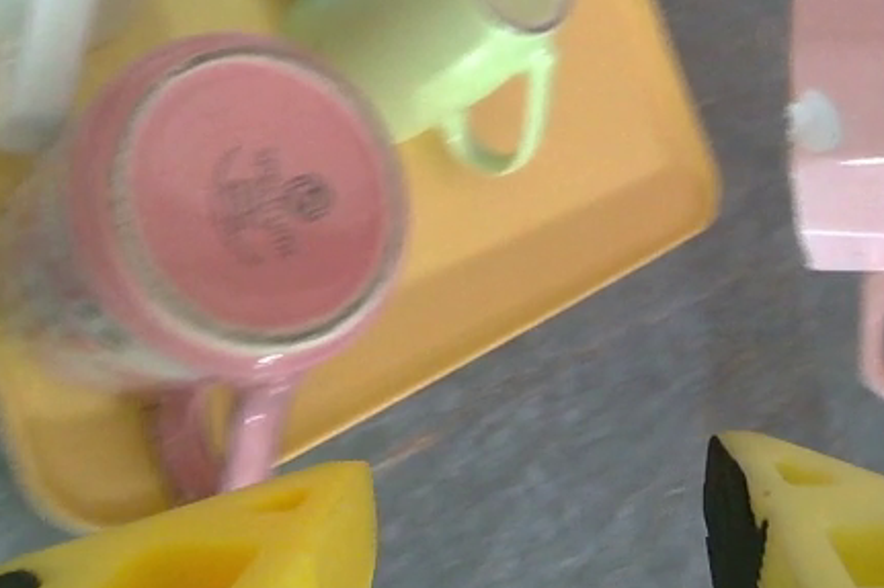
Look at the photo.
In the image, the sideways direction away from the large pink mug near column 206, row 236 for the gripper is right.
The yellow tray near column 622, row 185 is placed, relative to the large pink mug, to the right in this shot.
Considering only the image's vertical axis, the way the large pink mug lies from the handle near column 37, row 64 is down.
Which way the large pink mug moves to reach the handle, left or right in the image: left.
